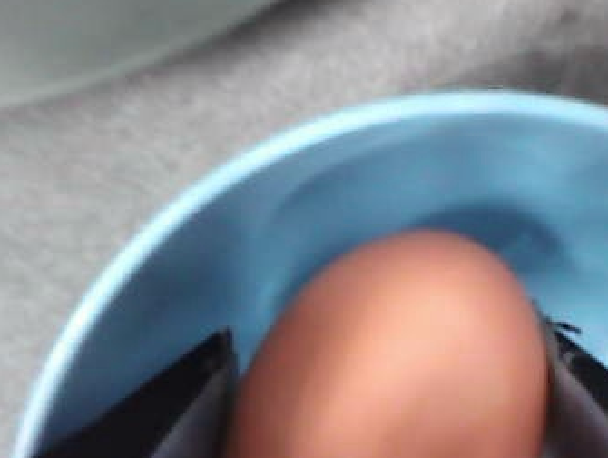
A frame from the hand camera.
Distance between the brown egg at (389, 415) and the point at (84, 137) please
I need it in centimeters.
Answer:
About 9.5 centimeters.
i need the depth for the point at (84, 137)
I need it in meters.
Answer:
About 0.167 meters.
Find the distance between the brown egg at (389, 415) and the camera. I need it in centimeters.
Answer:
About 10.0 centimeters.
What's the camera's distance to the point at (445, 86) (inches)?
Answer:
About 6.1 inches.
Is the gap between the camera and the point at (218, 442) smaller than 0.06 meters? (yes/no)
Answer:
No.
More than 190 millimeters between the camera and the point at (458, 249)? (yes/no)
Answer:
No.
